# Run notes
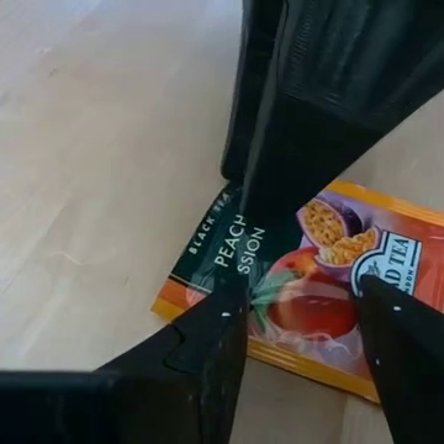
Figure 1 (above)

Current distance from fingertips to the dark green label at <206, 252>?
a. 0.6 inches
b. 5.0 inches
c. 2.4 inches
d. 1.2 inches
d
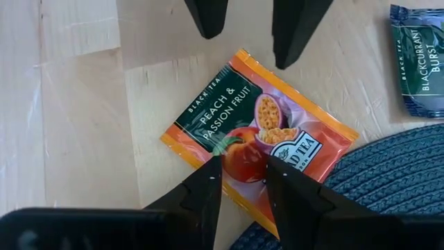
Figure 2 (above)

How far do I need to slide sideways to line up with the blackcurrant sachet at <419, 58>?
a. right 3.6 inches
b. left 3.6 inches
a
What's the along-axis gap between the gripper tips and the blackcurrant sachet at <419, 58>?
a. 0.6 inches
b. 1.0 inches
b
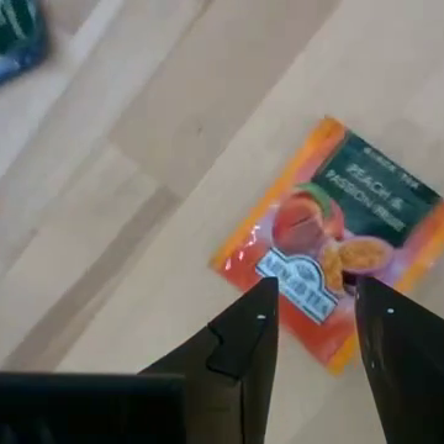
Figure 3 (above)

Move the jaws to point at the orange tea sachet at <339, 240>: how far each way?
right 0.6 inches, up 0.0 inches
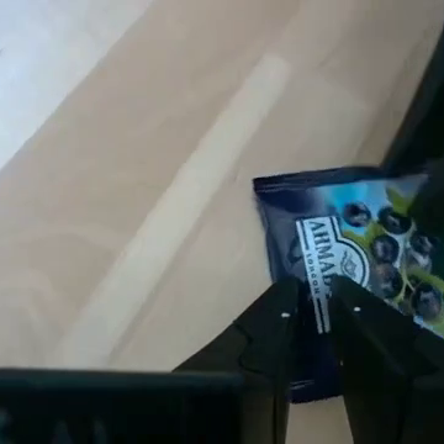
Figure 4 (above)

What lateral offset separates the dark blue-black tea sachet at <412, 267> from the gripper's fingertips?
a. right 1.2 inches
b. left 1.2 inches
a
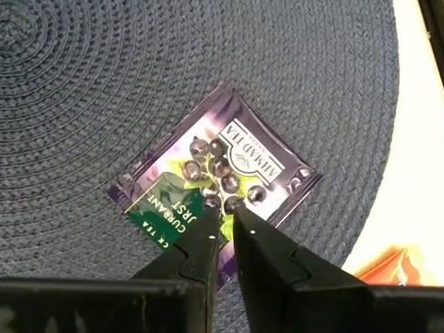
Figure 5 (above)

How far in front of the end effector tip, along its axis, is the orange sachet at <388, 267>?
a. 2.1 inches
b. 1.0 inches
b
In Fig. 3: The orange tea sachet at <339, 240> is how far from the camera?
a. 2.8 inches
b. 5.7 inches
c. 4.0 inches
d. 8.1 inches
b
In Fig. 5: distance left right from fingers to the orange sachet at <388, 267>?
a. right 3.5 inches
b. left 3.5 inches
a
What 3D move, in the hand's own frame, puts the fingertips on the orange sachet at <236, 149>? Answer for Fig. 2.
left 0.2 inches, up 0.3 inches, forward 0.1 inches
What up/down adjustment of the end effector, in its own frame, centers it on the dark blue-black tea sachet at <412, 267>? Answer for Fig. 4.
up 0.3 inches
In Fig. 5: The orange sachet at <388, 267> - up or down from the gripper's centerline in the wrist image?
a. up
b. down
b
